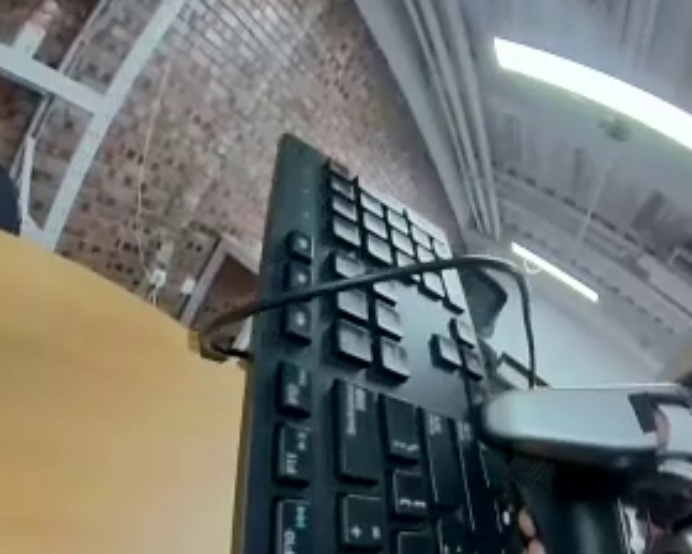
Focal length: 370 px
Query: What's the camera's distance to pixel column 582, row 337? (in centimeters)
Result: 460.2 centimeters
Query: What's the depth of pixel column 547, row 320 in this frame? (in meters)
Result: 4.838 meters
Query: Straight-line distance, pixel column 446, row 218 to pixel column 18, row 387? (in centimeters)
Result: 494.1 centimeters
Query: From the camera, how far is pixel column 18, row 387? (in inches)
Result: 9.3 inches
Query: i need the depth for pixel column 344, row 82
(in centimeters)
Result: 253.1 centimeters
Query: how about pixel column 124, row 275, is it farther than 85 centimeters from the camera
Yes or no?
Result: Yes
